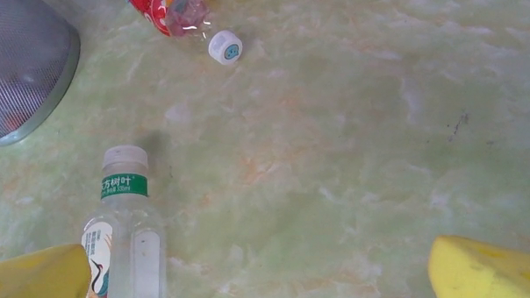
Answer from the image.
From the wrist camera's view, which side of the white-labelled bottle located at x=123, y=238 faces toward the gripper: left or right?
right
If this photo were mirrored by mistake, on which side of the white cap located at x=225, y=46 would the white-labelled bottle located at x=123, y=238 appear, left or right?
right
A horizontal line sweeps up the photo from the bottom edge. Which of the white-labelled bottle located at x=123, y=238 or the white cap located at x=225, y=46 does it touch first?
the white-labelled bottle
